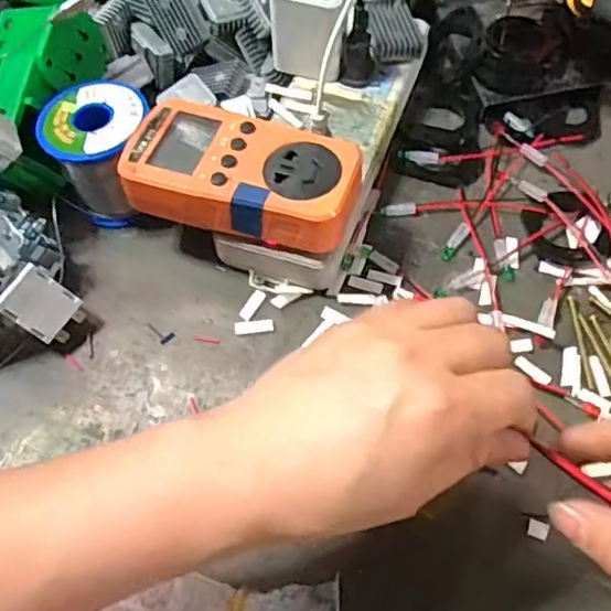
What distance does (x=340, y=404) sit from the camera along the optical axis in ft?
0.706

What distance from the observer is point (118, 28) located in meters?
0.469

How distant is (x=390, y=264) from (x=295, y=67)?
0.155m

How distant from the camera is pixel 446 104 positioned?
0.454 metres

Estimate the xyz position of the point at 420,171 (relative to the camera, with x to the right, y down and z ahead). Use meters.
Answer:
(0.076, -0.089, 0.428)

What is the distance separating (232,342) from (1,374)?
13.0cm

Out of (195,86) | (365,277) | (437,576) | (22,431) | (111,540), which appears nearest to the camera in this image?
(111,540)

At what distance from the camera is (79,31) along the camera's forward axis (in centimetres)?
40.5

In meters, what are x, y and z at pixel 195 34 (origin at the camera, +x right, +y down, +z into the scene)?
(-0.078, -0.192, 0.458)

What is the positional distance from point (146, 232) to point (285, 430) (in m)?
0.238

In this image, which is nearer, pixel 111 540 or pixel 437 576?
pixel 111 540

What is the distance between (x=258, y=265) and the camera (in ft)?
1.248

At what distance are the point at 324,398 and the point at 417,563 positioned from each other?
14.3 cm

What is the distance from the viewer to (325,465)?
8.13 inches

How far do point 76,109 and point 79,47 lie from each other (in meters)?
0.051

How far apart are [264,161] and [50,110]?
141mm

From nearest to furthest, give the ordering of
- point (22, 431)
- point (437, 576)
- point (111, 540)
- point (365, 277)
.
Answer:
point (111, 540) → point (437, 576) → point (22, 431) → point (365, 277)

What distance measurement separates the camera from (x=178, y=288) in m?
0.390

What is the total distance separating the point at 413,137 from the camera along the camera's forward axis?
0.439 metres

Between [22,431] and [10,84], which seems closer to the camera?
[22,431]

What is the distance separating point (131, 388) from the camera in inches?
14.05

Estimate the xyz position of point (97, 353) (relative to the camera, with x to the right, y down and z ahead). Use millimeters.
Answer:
(-120, 28, 371)

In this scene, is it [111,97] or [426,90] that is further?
[426,90]
